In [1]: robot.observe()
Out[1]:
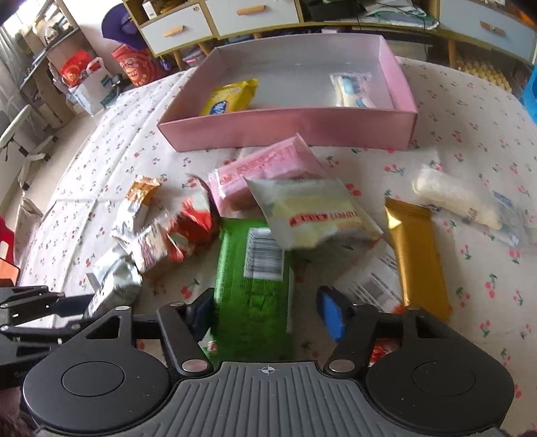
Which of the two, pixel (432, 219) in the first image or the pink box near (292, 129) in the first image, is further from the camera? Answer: the pink box near (292, 129) in the first image
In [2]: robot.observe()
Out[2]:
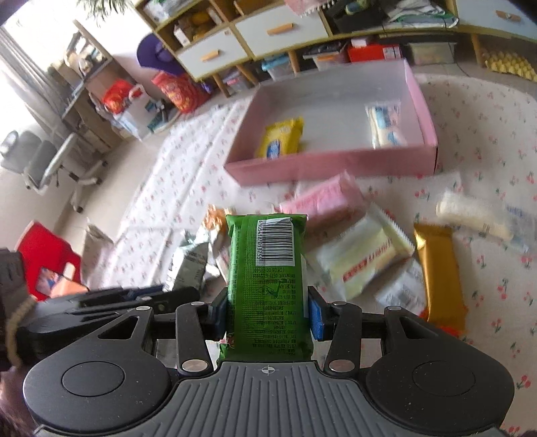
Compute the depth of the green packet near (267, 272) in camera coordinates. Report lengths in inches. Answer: approx. 4.7 inches
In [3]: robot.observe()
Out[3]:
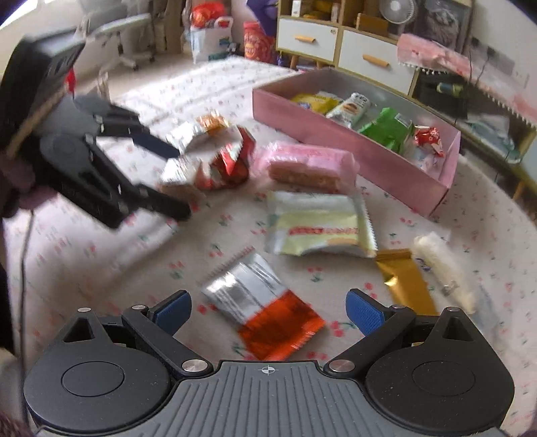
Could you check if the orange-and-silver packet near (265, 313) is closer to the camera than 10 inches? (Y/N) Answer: Y
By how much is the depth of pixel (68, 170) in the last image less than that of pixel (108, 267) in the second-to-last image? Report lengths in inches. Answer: 12.6 inches
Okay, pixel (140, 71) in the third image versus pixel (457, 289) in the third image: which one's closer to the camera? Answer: pixel (457, 289) in the third image
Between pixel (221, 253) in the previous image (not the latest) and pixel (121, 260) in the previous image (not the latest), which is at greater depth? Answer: pixel (121, 260) in the previous image (not the latest)
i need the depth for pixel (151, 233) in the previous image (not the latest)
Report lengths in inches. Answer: approx. 15.9 inches
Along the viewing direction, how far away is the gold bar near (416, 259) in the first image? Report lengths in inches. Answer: approx. 5.4 inches
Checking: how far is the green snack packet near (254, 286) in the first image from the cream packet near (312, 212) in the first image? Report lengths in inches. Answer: approx. 2.6 inches
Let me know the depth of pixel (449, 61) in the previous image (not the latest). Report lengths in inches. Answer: approx. 25.6 inches
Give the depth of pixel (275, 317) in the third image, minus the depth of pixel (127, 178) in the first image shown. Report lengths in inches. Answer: -5.0 inches
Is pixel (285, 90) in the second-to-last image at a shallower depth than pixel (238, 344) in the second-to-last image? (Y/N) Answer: N
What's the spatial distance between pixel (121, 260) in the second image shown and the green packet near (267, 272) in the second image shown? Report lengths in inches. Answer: approx. 16.2 inches
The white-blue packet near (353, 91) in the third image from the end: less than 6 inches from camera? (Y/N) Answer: N
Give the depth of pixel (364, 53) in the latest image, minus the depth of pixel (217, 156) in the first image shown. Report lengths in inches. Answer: 22.8 inches
